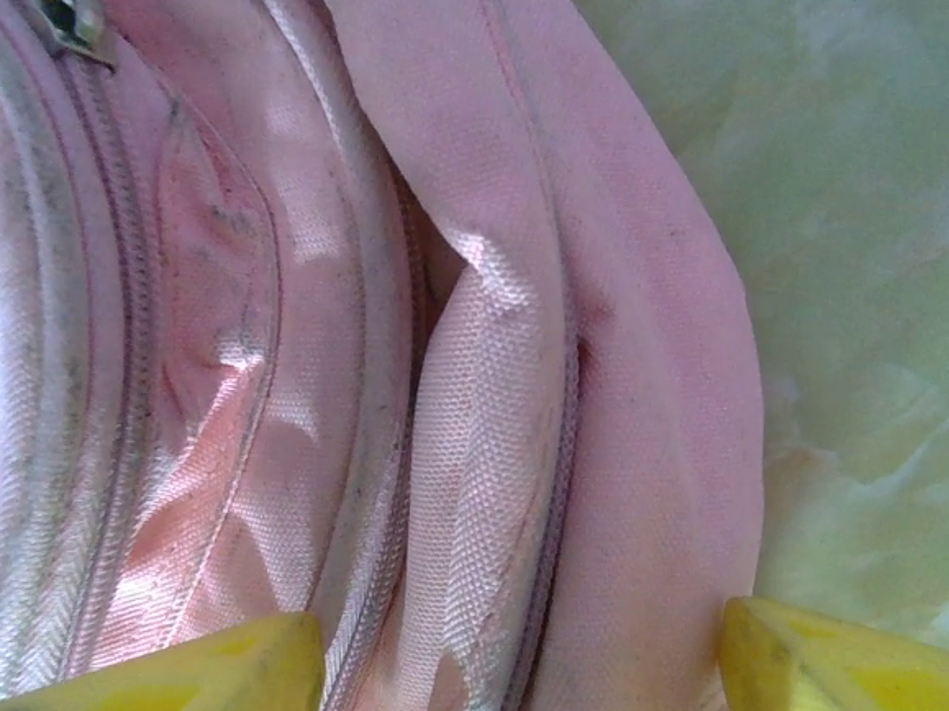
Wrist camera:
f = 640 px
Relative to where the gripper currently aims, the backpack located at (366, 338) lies 2.6cm to the left and 3.3cm up.
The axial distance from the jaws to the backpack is 3.4cm.
